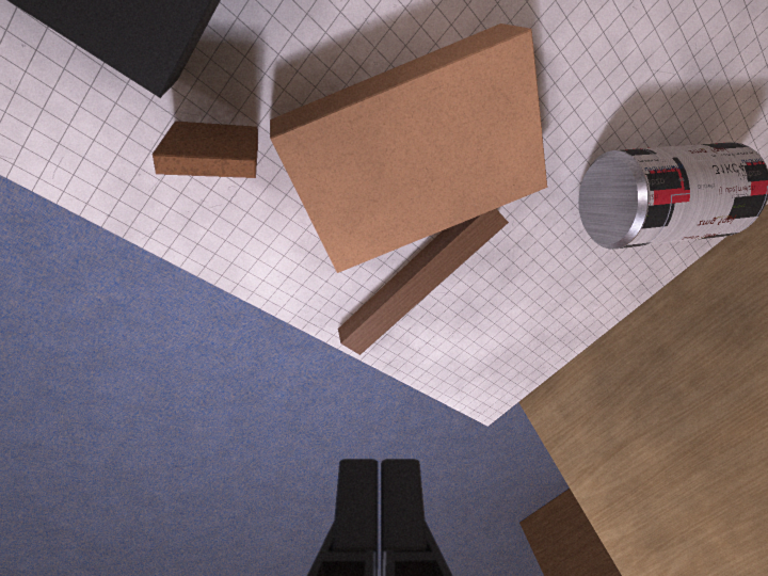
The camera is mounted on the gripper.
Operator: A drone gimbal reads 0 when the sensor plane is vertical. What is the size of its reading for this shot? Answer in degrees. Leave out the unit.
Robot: 53
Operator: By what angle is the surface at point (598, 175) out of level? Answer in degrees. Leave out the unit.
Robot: 90
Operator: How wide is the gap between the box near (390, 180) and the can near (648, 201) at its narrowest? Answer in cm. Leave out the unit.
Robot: 5.6
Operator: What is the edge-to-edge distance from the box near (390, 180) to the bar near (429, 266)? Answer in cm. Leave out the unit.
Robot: 0.9
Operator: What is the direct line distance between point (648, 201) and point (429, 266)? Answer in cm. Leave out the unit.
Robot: 16.0
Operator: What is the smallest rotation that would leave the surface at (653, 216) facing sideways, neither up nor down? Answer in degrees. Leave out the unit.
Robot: 84
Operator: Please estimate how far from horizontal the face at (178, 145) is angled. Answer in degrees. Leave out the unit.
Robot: 90
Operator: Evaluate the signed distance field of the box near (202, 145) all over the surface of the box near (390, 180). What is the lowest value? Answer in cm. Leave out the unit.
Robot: 0.9
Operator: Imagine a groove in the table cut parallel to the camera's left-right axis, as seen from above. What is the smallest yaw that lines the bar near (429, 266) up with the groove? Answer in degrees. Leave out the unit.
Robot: 44
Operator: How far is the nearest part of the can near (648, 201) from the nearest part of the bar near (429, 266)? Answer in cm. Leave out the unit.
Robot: 6.8
